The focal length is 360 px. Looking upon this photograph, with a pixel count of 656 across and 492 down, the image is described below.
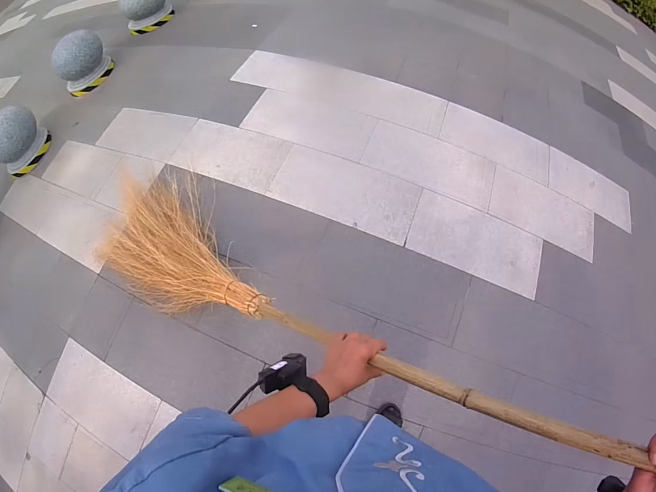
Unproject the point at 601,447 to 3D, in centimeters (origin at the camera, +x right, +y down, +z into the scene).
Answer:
(28.5, 19.9, 24.7)

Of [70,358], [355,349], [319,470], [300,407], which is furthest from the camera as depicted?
[70,358]

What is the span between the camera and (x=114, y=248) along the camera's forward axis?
4.169 feet

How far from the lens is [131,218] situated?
1362 millimetres

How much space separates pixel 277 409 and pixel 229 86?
1.878m

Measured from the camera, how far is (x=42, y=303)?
131.3 centimetres

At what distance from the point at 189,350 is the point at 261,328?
300mm

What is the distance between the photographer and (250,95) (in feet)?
6.012

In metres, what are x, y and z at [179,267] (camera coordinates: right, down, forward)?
(-0.446, 0.062, 1.027)

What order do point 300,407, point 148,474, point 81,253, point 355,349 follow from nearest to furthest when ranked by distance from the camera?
point 148,474
point 300,407
point 355,349
point 81,253

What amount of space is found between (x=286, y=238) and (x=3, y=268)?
1598 millimetres

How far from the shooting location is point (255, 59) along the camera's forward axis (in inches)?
76.78

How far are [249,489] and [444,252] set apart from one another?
54.20 inches

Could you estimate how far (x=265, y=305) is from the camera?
2.553 ft

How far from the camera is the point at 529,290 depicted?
4.595ft

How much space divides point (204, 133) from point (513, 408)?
5.660 feet

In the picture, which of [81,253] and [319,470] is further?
[81,253]

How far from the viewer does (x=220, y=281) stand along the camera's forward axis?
93.1cm

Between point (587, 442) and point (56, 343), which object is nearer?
point (587, 442)

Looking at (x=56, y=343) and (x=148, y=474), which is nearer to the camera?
(x=148, y=474)

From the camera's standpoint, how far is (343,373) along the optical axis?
1.574 ft

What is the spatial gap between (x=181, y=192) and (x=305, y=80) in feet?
3.111

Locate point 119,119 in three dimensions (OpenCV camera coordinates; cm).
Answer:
(-126.5, -79.9, 186.7)
